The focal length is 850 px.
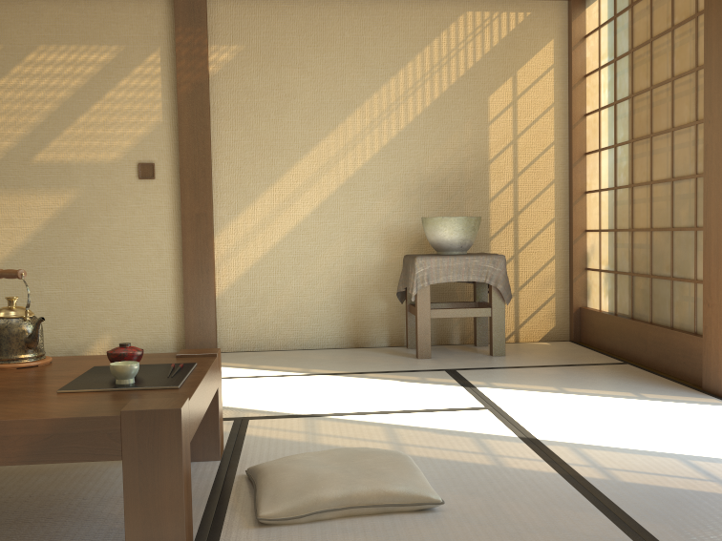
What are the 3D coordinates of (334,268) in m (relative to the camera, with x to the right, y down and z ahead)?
(-0.17, -0.01, 5.45)

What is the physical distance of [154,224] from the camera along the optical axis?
5362mm

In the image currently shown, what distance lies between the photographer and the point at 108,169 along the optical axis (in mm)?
5326

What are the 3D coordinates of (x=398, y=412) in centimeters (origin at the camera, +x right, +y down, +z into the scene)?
(15, 58, 341)

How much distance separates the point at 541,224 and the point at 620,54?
1204 mm

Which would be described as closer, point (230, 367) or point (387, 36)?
point (230, 367)

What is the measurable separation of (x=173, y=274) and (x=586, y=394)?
9.21 ft

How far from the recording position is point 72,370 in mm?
2507

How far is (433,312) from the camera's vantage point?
4867 millimetres

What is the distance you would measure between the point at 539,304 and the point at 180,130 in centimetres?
255

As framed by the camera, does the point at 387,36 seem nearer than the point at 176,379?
No

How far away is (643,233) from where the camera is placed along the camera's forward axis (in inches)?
181

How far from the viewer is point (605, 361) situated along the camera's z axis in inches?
182

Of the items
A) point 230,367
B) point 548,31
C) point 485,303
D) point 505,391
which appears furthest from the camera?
point 548,31

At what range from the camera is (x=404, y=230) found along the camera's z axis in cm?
548

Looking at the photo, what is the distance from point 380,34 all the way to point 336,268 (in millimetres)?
1516

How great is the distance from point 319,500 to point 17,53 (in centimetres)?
416

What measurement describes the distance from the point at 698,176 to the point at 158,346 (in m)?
3.35

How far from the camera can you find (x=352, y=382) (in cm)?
415

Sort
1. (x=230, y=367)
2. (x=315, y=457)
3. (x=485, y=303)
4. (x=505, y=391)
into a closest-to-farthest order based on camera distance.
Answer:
1. (x=315, y=457)
2. (x=505, y=391)
3. (x=230, y=367)
4. (x=485, y=303)

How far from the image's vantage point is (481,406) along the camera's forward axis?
11.4 feet

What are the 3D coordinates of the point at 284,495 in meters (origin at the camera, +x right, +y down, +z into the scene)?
(-0.20, 0.58, 2.17)

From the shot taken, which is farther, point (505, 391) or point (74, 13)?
point (74, 13)
